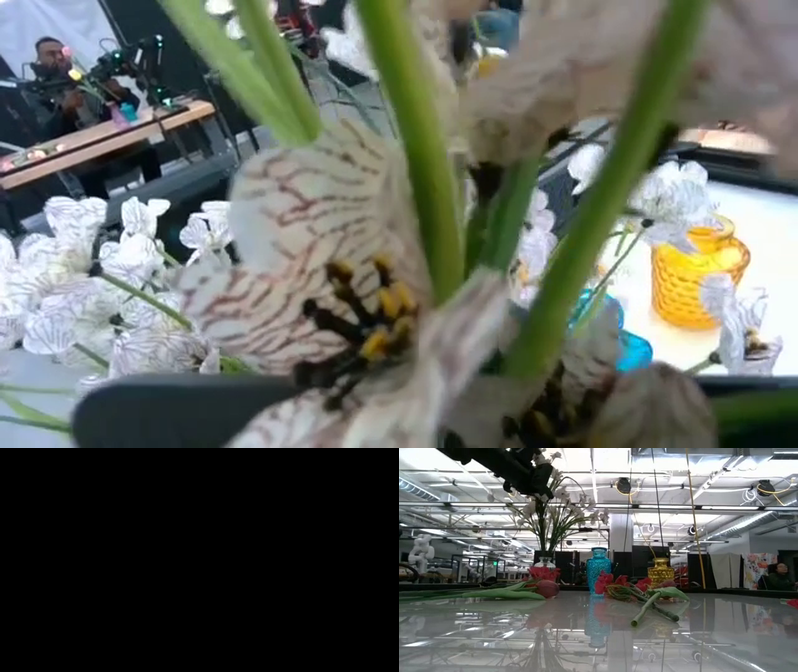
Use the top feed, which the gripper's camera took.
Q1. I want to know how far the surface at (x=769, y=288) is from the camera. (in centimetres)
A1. 41.0 centimetres

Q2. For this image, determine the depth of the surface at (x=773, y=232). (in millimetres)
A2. 476 millimetres

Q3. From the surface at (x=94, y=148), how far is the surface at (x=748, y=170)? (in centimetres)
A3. 258.9 centimetres

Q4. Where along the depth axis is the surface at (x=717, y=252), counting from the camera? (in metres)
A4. 0.353 metres

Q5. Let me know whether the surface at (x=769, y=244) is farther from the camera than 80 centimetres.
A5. no

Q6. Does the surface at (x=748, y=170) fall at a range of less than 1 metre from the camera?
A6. yes

